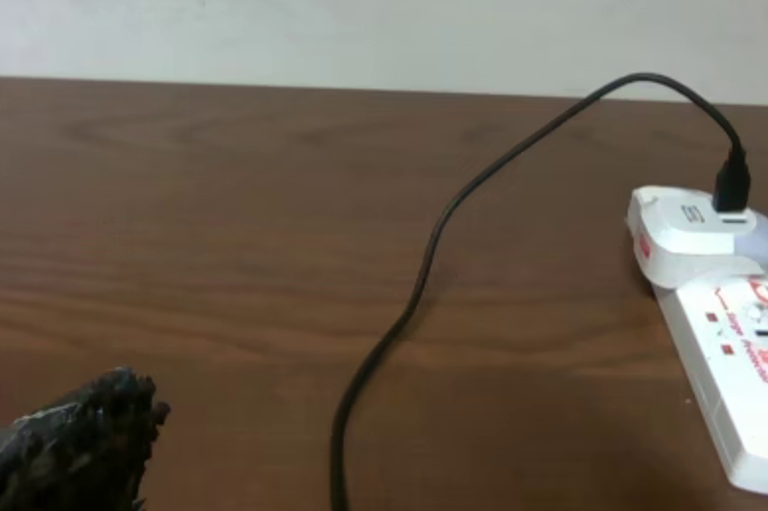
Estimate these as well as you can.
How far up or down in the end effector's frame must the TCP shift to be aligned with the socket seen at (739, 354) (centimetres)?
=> The up/down move of the end effector in its own frame that lines it up with the socket seen at (739, 354) is 12.4 centimetres down.
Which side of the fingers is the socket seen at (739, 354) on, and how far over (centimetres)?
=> I need to move sideways to line up with the socket seen at (739, 354), and the move is 13.4 centimetres to the right.
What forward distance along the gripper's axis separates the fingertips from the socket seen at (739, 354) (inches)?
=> The approach depth from the fingertips to the socket seen at (739, 354) is about 6.7 inches.
